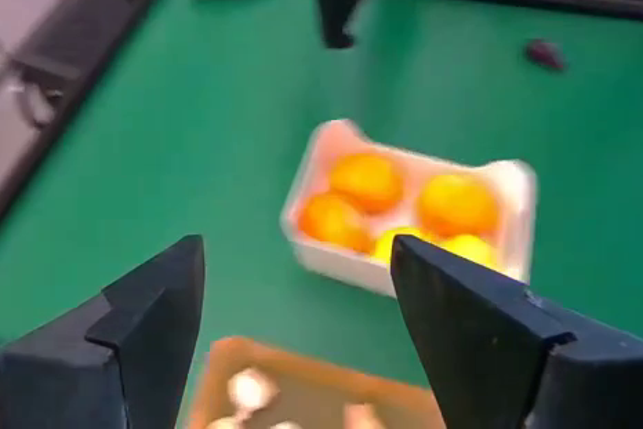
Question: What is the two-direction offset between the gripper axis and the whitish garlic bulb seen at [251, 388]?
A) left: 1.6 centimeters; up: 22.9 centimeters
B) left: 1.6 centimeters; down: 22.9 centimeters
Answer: B)

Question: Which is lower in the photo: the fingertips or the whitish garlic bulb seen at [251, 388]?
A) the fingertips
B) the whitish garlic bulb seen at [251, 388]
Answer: B)

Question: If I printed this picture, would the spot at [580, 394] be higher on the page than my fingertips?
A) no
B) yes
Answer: A)

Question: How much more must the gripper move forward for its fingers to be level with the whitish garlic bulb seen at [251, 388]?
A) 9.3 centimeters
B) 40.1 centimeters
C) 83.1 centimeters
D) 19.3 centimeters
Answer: D)

